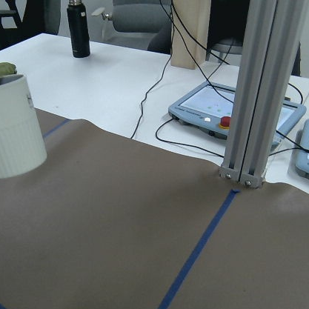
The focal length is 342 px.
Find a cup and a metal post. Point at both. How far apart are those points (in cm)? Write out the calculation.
Cup: pixel (2, 133), depth ≈ 39.6 cm
Metal post: pixel (260, 89), depth ≈ 46.5 cm
Difference in the image plane ≈ 33.5 cm
Depth difference = 46.5 − 39.6 = 6.9 cm
Distance = √(difference in the image plane² + depth difference²) = √(33.5² + 6.9²) = 34.2 cm
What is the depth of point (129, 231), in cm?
50.9
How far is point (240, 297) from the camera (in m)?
0.416
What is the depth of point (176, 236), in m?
0.495
